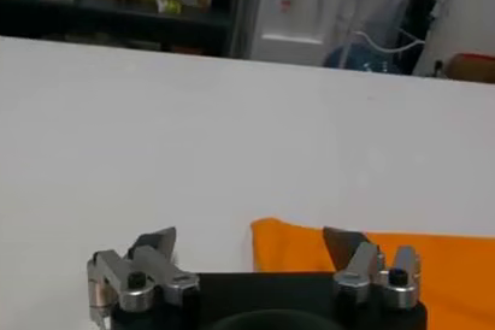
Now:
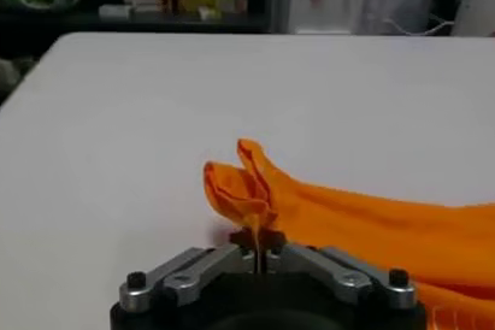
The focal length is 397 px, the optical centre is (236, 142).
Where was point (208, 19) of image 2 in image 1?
[166, 12]
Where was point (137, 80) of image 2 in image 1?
[32, 128]
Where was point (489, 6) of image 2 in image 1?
[458, 27]
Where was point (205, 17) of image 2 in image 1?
[162, 9]
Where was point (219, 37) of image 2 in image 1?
[171, 59]
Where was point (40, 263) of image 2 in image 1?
out of view
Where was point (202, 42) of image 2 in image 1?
[146, 65]
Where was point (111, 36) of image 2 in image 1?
[11, 44]
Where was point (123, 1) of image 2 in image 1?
out of view
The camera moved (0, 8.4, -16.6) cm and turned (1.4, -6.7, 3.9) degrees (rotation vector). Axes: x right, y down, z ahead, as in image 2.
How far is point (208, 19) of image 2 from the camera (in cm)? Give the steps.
In image 1: (166, 12)
Lens distortion: small
Corrected for the turn = (166, 12) rotated by (-1.4, 6.7, -3.9) degrees = (205, 28)
Parallax in y = 28 - 19 = 9 px, too small to triangulate
Depth ≈ 166.2 cm
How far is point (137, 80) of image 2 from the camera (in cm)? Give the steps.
In image 1: (32, 128)
Lens distortion: small
Corrected for the turn = (32, 128) rotated by (-1.4, 6.7, -3.9) degrees = (87, 150)
Parallax in y = 150 - 80 = 70 px
Pixels from centre = 150 - 142 = 8 px
Depth = (focal length * move down - pixels from centre * move ahead) / parallax = (397 * 8.4 - 8 * (-16.6)) / 70 = (3334.8 - (-132.8)) / 70 = 3467.6 / 70 = 49.5 cm
